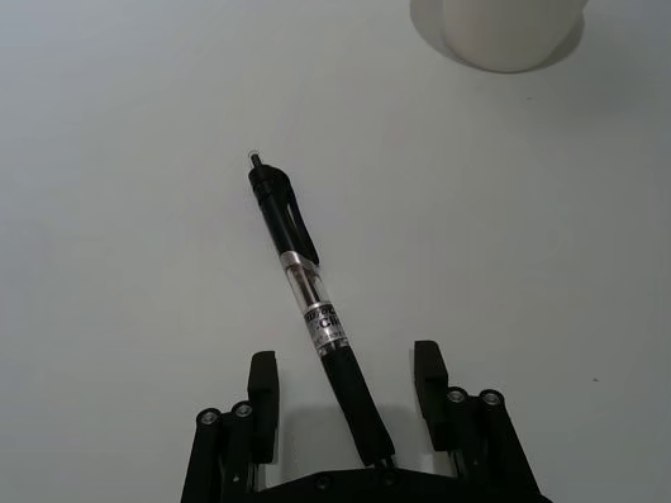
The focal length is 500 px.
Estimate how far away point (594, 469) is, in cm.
16.1
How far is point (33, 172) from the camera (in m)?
0.218
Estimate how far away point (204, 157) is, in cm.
22.2
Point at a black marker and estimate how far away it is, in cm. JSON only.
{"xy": [269, 183], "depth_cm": 20.5}
